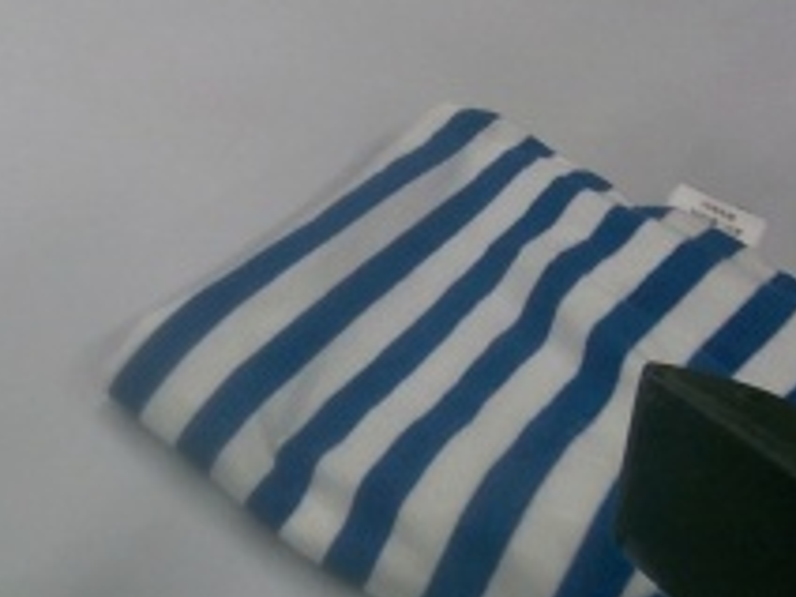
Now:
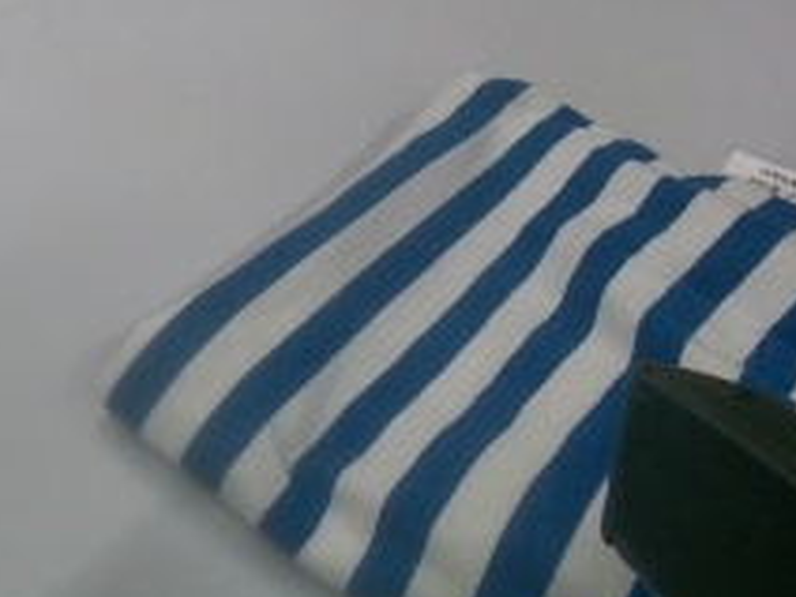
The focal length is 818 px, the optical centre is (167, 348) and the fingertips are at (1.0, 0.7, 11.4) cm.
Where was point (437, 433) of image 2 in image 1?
[408, 425]
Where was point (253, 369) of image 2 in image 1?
[244, 363]
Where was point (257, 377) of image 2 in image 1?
[247, 370]
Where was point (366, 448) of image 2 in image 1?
[344, 436]
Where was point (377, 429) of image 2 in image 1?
[355, 420]
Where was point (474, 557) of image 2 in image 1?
[437, 533]
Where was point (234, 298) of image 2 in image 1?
[228, 298]
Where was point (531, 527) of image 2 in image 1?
[488, 507]
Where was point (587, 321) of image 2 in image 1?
[543, 331]
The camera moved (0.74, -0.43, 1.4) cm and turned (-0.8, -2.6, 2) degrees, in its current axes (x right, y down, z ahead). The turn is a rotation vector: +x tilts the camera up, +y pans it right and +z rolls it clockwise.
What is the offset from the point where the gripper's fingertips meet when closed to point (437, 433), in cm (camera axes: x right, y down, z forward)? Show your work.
Match in image 1: (408, 425)
Lens distortion: small
Corrected for the turn = (408, 425) rotated by (0.8, 2.6, -2) degrees = (451, 405)
Shift in y = 405 - 433 = -28 px
Pixels from centre = 405 - 348 = 57 px
Depth = (focal length * move down - pixels from centre * move ahead) / shift = (818 * (-0.43) - 57 * 1.4) / (-28) = (-351.74 - 79.8) / (-28) = -431.54 / (-28) = 15.4 cm
Right of the camera = (x - centre x) * depth / focal length = (437 - 167) * 15.4 / 818 = 5.1 cm
Down from the camera = (y - centre y) * depth / focal length = (433 - 348) * 15.4 / 818 = 1.6 cm
Offset = (right, down, depth) - fingertips = (5.1, 1.6, 15.4) - (1.0, 0.7, 11.4) = (4.1, 0.9, 4.0) cm
Is that point where the fingertips would close? no
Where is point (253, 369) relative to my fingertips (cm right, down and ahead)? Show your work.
Match in image 1: (244, 363)
Lens distortion: small
Corrected for the turn = (244, 363) rotated by (0.8, 2.6, -2) degrees = (282, 348)
Shift in x = 282 - 253 = 29 px
Pixels from centre = 282 - 167 = 115 px
Depth = (focal length * move right - pixels from centre * move ahead) / shift = (818 * 0.74 - 115 * 1.4) / 29 = (605.32 - 161) / 29 = 444.32 / 29 = 15.3 cm
Right of the camera = (x - centre x) * depth / focal length = (253 - 167) * 15.3 / 818 = 1.6 cm
Down from the camera = (y - centre y) * depth / focal length = (369 - 348) * 15.3 / 818 = 0.4 cm
Offset = (right, down, depth) - fingertips = (1.6, 0.4, 15.3) - (1.0, 0.7, 11.4) = (0.6, -0.3, 3.9) cm
Is that point where the fingertips would close? no
